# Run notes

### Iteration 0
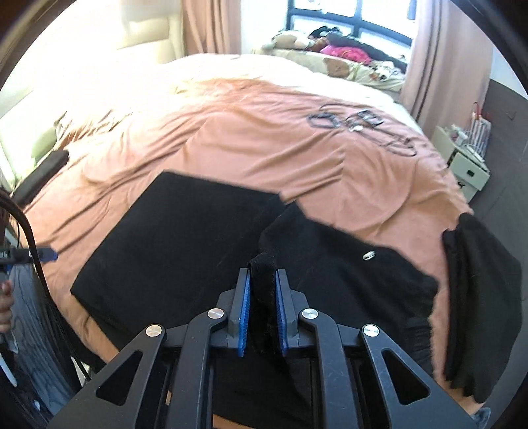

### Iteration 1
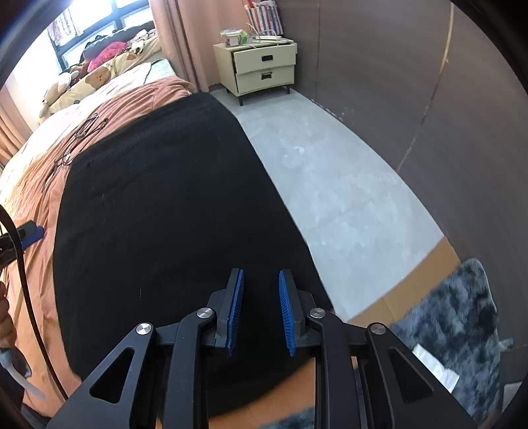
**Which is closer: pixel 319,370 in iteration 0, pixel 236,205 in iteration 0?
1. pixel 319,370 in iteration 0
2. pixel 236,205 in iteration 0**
1

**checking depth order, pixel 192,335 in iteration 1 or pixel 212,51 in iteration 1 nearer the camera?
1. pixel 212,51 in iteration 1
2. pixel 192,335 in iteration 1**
2

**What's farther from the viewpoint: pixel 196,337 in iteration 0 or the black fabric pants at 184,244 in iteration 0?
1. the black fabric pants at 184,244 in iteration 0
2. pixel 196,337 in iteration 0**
1

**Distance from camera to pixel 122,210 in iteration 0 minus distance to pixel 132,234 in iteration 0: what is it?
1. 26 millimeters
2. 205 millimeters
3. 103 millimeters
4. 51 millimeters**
4

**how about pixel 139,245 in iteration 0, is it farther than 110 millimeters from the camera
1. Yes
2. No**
1

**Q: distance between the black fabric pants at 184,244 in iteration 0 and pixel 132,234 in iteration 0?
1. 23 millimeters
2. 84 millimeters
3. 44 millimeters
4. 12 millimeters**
2

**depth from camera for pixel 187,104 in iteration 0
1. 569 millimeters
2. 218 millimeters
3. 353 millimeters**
1

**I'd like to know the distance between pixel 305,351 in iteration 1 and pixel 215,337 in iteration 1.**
32 millimeters

